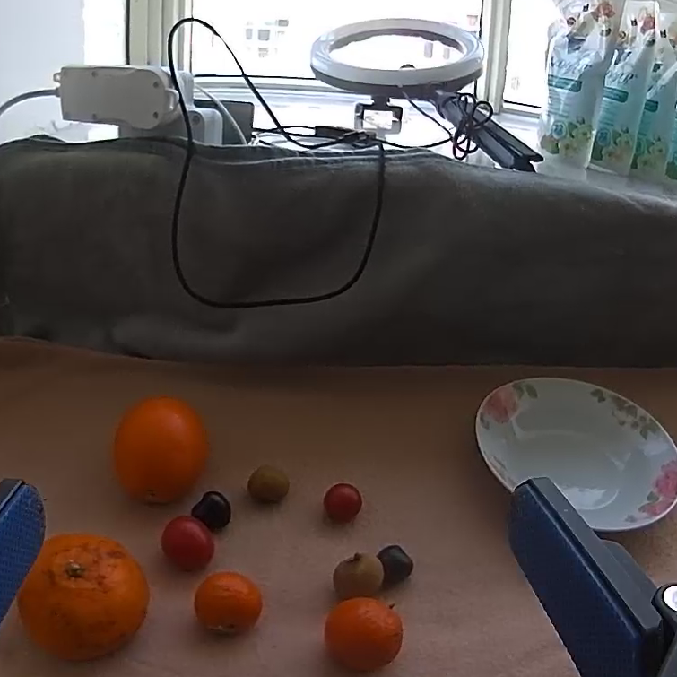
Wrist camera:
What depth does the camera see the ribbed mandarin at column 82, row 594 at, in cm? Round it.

Somewhere near 24 cm.

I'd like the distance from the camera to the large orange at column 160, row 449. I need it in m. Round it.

Roughly 0.34 m from the viewpoint.

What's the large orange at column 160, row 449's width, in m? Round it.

Roughly 0.07 m.

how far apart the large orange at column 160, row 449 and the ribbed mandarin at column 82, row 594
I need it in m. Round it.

Just about 0.12 m.

